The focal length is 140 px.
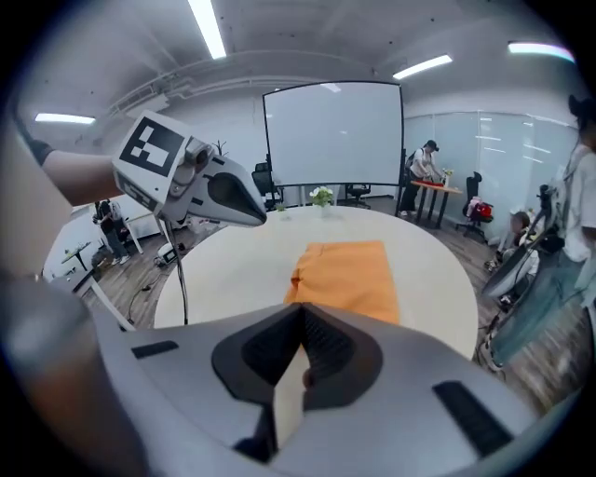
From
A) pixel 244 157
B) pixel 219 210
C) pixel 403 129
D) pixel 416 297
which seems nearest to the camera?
pixel 219 210

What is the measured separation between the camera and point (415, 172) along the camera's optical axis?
2137mm

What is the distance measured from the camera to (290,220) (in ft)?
2.058

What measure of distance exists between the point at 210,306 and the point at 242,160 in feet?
10.483

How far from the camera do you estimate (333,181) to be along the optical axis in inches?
47.89

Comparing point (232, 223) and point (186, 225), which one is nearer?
point (232, 223)

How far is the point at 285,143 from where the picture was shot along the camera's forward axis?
44.85 inches

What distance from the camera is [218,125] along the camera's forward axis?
2.237m

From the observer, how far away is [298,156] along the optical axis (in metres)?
1.177

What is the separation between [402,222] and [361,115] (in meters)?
0.999

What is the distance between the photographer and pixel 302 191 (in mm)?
2944

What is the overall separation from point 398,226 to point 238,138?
130.57 inches

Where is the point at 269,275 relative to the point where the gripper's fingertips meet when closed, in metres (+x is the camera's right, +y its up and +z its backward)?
(-0.071, -0.037, -0.205)

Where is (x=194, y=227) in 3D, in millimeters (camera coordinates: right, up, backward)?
(-2340, 179, -2563)

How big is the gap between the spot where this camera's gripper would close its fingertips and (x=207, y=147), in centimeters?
19.5

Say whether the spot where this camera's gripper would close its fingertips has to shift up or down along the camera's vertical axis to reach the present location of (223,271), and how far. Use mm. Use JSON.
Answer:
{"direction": "down", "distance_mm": 40}

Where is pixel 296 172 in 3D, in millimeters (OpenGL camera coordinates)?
(-62, 595, -1250)

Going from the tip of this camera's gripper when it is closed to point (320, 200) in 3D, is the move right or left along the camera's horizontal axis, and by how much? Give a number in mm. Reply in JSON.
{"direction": "right", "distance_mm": 93}

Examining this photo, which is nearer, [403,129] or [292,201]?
[403,129]

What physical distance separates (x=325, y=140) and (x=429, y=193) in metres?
3.196

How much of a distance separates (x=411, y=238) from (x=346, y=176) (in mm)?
931

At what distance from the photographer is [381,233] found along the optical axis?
17.85 inches

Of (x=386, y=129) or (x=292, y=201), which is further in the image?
(x=292, y=201)

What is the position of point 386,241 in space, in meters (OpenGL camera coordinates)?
(0.259, -0.018, -0.402)

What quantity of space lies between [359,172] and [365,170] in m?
0.055

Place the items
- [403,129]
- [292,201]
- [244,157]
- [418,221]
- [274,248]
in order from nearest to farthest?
[274,248] → [403,129] → [418,221] → [244,157] → [292,201]

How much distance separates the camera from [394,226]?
0.495 m
